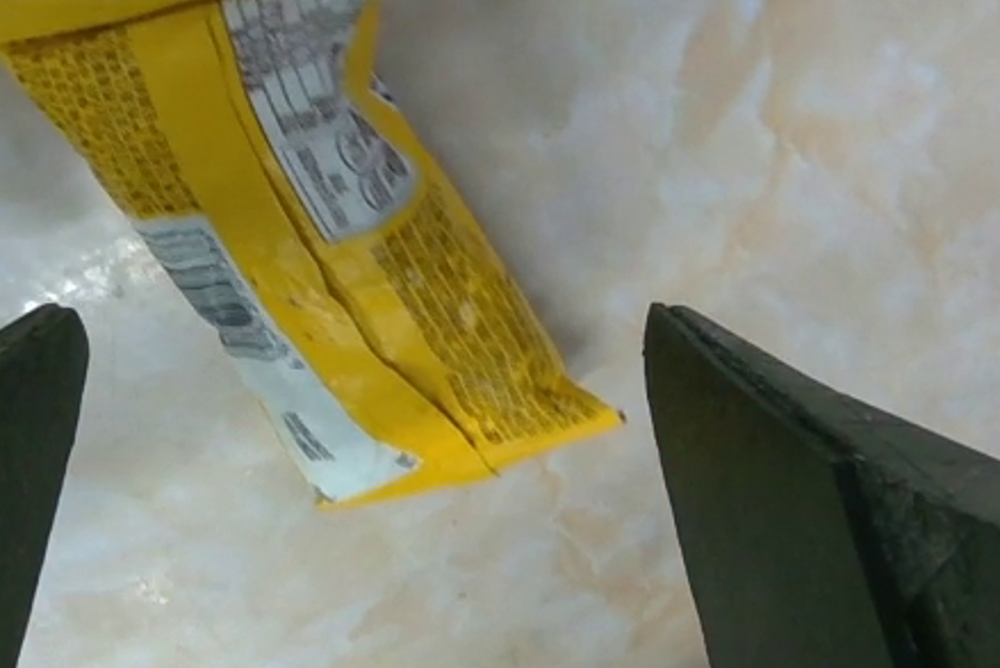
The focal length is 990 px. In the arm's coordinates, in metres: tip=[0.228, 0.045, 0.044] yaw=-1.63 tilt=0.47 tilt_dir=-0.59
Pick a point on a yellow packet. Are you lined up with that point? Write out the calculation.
Yellow packet: at (201, 83)
Where the gripper would land: (358, 321)
Error right in the picture ≈ -0.020 m
Error up in the picture ≈ 0.041 m
Picture right, in the arm's axes = (cos(yaw), sin(yaw)) = (cos(-1.63), sin(-1.63)) = (-0.059, -0.998)
Picture up, in the arm's axes = (-sin(yaw), cos(yaw)) = (0.998, -0.059)
Move = error right · picture right + error up · picture up = -0.020 · (-0.059, -0.998) + 0.041 · (0.998, -0.059) = (0.042, 0.018) m
New position = tip + move = (0.228, 0.045) + (0.042, 0.018) = (0.270, 0.063) m
Length of the move = √(0.042² + 0.018²) = 0.046 m
Lined up (within 0.02 m)? 0.046 ≥ 0.02, so no
